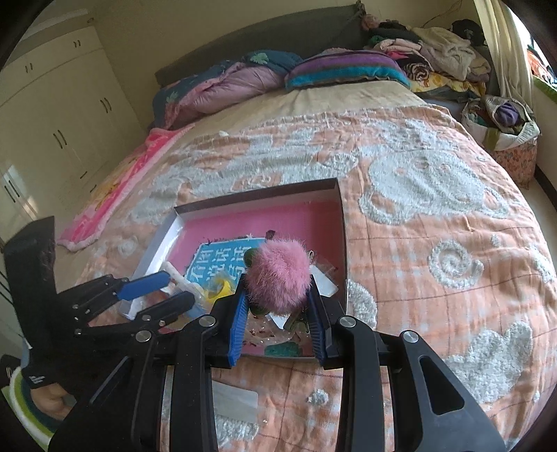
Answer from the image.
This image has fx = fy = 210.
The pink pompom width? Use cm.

3.2 cm, roughly.

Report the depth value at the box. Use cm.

About 30.1 cm.

